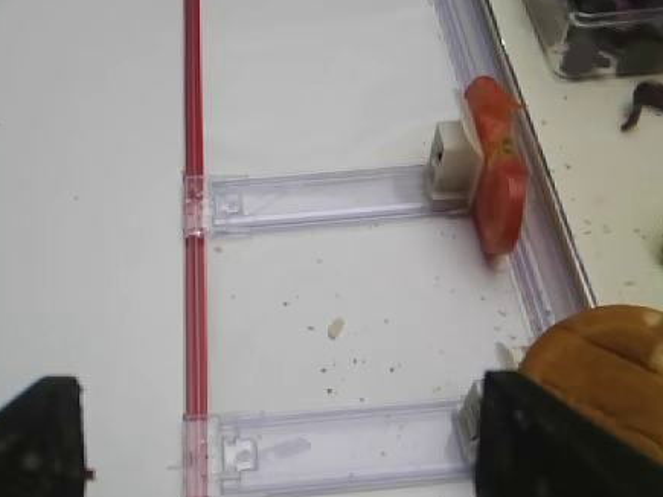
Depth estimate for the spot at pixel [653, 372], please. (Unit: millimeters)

Around 288 mm

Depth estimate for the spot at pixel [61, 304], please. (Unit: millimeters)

Around 357 mm

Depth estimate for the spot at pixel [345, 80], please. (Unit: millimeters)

Around 446 mm

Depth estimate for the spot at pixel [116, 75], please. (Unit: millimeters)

Around 439 mm

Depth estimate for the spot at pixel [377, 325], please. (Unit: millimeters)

Around 359 mm

